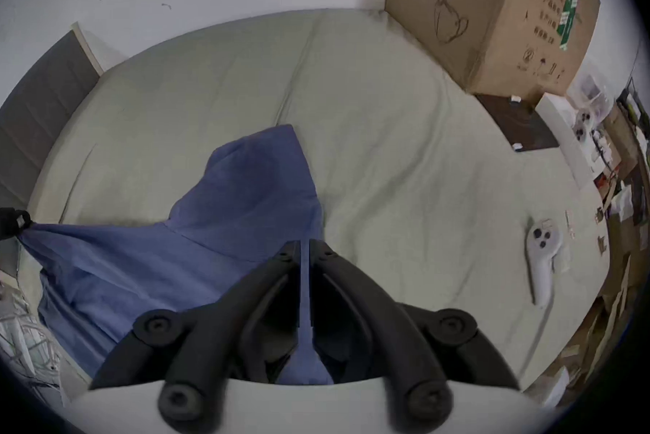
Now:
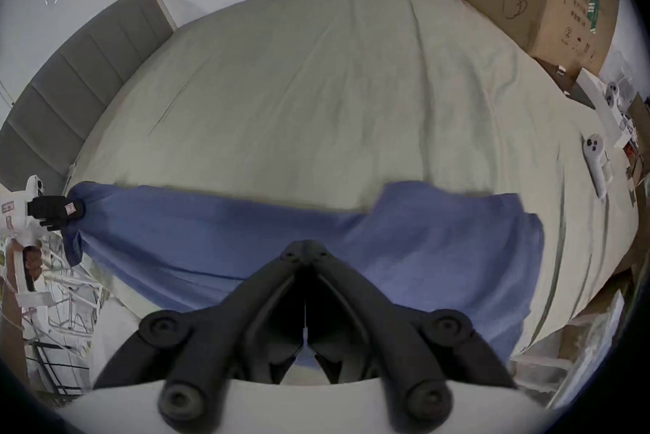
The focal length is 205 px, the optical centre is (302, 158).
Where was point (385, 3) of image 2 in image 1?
[278, 46]
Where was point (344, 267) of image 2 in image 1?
on the gripper
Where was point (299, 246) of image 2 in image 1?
on the gripper
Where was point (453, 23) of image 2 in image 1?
[357, 66]
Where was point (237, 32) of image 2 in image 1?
[127, 102]
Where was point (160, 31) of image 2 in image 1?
[86, 80]
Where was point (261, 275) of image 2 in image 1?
on the gripper
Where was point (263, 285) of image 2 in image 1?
on the gripper
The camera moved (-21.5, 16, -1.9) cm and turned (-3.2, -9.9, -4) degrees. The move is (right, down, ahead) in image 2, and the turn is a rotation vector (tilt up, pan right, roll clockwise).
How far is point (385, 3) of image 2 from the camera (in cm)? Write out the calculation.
Same point in image 1: (278, 46)
Lens distortion: too large to triangulate
Depth: about 48.1 cm
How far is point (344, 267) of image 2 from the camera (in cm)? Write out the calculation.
Same point in image 1: it moves with the camera, so can't triangulate
Depth: about 7.9 cm
